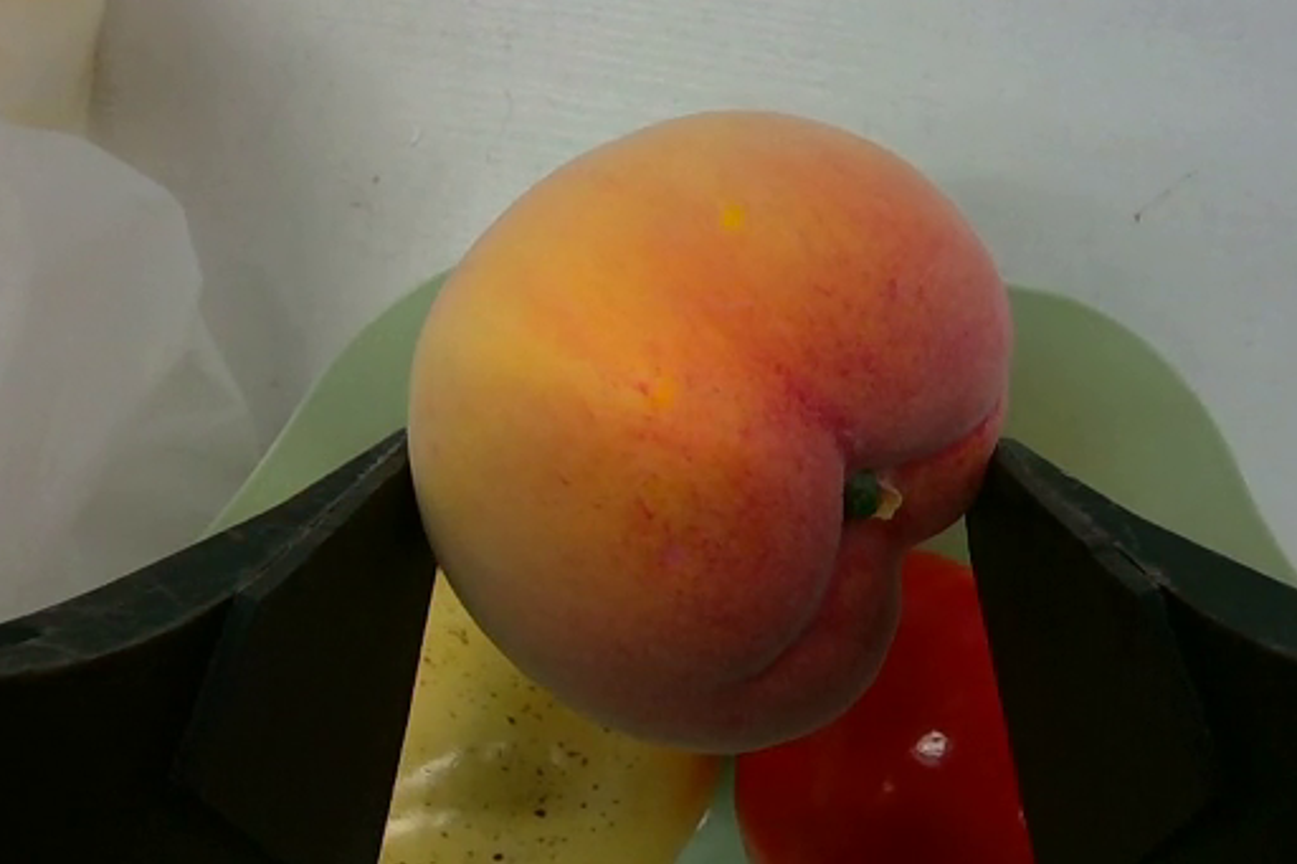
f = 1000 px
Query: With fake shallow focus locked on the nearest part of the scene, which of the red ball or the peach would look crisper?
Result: the peach
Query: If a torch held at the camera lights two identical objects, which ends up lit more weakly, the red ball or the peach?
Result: the red ball
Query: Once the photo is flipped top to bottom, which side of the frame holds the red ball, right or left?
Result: right
